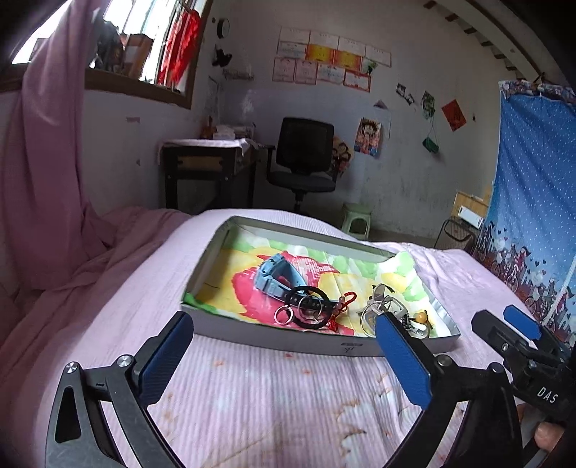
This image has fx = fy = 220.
What distance is there between the pink bedspread located at <251, 403> and the blue watch located at <275, 273>? (in inches) Roughly is fine. Don't use digits.
=> six inches
depth of the spot at pixel <231, 177> relative to the pink bedspread located at <251, 403>, how much more
(in inches) Roughly is fine. Don't use digits.
=> thirty-two inches
How far is the spot at pixel <254, 197> from where the picture was taken? (in inches) Roughly is fine. Don't use digits.
=> eighty-four inches
the blue watch located at <275, 273> further than 20 inches from cam
=> no
Work out how far the spot at pixel <238, 169> is from the camera's viewpoint. (in inches) Roughly is fine. Don't use digits.
=> forty-three inches
Which is nearer in depth, the spot at pixel <409, 190> or the spot at pixel <354, 90>?
=> the spot at pixel <354, 90>
What's the distance from my viewpoint to the spot at pixel <356, 152>? (in inches) Roughly is fine. Don't use digits.
=> seventy-seven inches
is the camera less than 10 inches away from the spot at pixel <163, 98>
=> no
